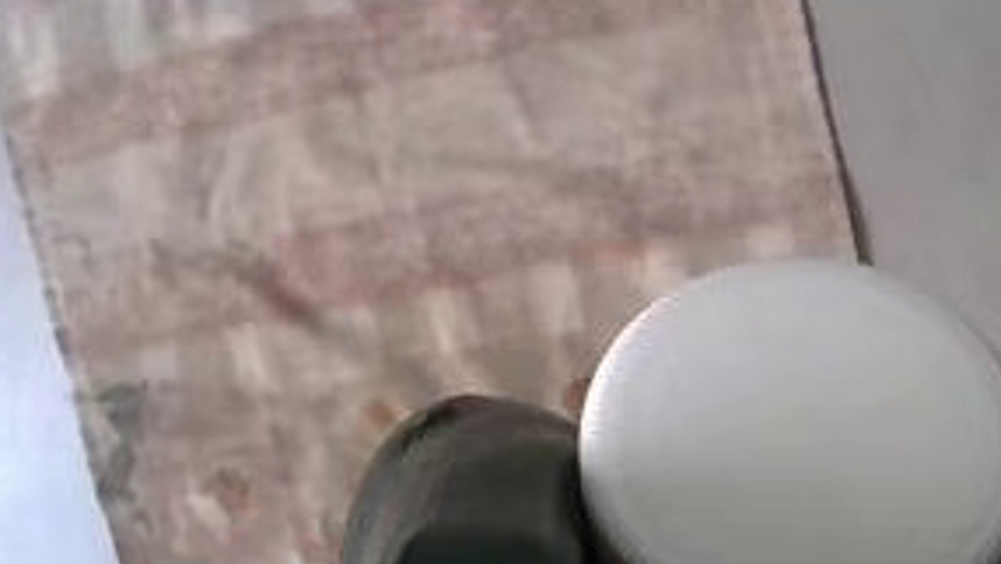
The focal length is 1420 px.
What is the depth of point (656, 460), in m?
0.081
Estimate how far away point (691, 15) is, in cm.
64.7
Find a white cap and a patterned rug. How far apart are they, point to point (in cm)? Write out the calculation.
White cap: pixel (806, 457), depth ≈ 8.1 cm
Patterned rug: pixel (393, 5), depth ≈ 67.1 cm
Gap across the image ≈ 24.0 cm
Depth gap = 67.1 - 8.1 = 59.0 cm
Straight-line distance = √(gap across the image² + depth gap²) = √(24.0² + 59.0²) = 63.7 cm
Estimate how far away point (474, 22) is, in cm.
66.6
